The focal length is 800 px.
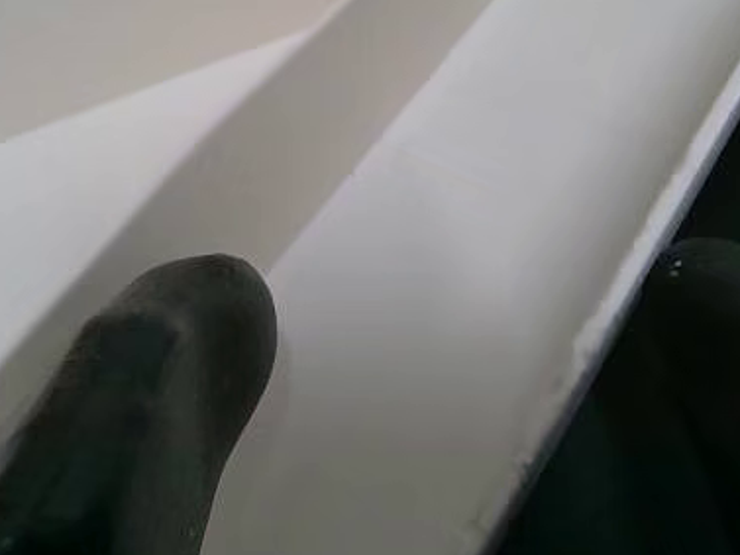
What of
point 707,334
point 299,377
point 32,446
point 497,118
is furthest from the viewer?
point 497,118

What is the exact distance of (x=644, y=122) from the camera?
0.466ft

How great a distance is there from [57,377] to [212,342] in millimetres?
18

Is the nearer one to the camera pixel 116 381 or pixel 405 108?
pixel 116 381

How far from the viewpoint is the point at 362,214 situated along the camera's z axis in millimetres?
136

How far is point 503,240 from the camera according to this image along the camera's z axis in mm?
134

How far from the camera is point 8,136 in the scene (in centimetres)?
15.9

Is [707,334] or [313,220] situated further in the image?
[313,220]

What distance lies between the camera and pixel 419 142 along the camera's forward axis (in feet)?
0.476

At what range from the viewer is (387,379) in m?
0.117

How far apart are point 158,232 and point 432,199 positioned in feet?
0.174

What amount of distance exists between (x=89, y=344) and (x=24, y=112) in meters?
0.104

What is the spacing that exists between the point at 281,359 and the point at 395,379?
0.65 inches

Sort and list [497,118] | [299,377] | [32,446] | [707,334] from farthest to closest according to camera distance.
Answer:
[497,118] > [299,377] > [707,334] > [32,446]

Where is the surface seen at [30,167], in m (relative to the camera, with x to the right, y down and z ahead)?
(-0.065, -0.021, 0.154)

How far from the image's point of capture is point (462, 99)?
0.152 meters

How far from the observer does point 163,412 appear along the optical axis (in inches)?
2.67

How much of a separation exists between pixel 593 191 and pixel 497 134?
0.071ft

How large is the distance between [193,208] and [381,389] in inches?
1.43

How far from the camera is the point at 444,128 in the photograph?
14.7cm

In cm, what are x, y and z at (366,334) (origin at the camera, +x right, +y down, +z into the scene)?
(0.0, 0.8, 12.2)

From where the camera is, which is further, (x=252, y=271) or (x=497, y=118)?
(x=497, y=118)

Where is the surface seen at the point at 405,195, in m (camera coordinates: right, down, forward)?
(0.006, -0.014, 0.139)
